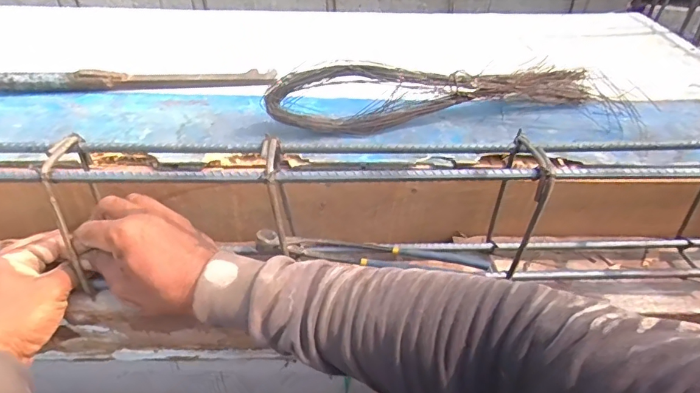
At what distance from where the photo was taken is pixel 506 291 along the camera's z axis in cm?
34.3

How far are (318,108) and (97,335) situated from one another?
36.1 centimetres

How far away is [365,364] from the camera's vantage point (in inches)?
14.75

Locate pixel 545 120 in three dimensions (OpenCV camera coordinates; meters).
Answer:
(0.247, -0.097, 0.581)

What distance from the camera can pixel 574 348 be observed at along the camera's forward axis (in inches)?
11.51

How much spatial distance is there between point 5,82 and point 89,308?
1.076 feet

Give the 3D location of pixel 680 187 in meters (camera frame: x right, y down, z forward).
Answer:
(0.367, -0.010, 0.511)

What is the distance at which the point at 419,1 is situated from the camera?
95.1 cm

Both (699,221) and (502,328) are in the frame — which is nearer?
(502,328)

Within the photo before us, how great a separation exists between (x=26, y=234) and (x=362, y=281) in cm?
42.2

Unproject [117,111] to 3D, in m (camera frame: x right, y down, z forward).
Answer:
(-0.286, -0.104, 0.563)

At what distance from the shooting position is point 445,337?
0.34 metres

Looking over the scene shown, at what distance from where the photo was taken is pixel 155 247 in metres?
0.40

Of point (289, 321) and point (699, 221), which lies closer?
point (289, 321)

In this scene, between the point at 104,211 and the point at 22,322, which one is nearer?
the point at 22,322

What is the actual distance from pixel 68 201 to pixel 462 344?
443 mm

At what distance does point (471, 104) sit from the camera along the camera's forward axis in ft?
1.94

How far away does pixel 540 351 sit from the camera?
11.99 inches

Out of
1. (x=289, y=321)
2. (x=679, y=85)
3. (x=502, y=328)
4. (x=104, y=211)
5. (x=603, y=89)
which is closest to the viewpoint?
(x=502, y=328)

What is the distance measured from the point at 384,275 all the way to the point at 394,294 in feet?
0.07

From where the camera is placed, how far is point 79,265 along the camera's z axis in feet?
1.43

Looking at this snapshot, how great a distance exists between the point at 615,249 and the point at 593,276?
0.230 feet

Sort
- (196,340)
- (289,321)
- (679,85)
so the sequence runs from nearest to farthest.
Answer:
(289,321) → (196,340) → (679,85)
